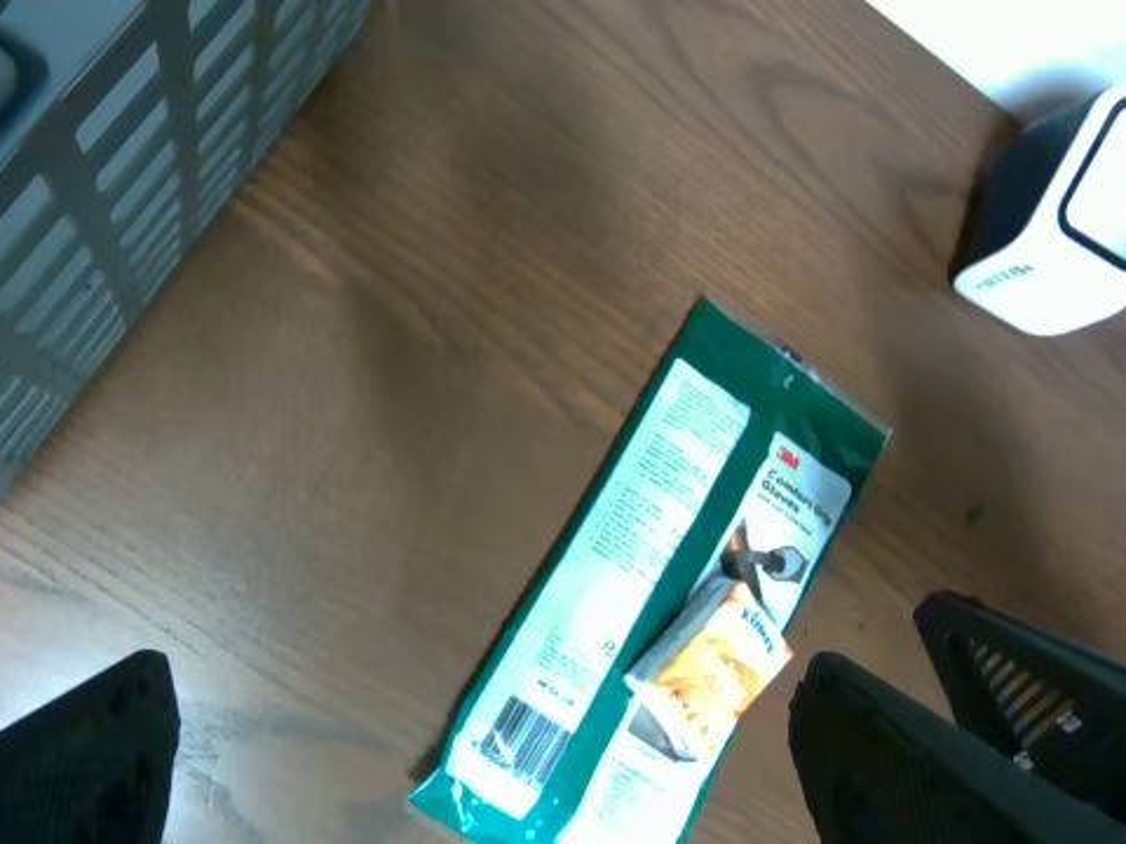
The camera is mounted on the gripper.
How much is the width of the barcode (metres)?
roughly 0.036 m
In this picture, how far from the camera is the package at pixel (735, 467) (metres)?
roughly 0.410 m
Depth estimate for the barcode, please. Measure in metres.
roughly 0.359 m
